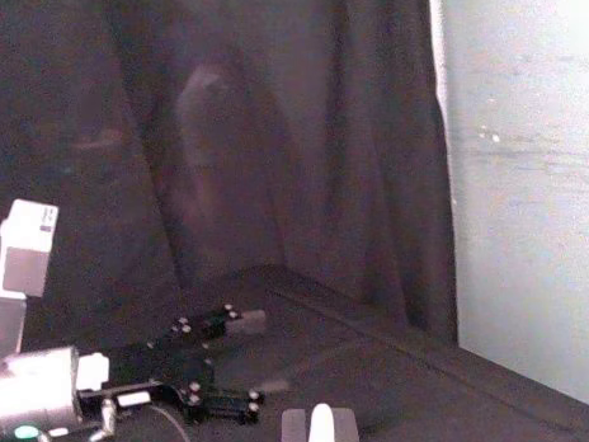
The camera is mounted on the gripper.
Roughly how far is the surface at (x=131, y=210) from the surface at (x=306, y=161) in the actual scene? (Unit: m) About 0.302m.
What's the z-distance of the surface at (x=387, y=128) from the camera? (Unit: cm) Estimated at 85.8cm.
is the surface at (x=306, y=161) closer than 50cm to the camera no
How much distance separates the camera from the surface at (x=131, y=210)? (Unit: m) Roughly 0.789m.
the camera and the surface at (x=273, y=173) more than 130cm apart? no
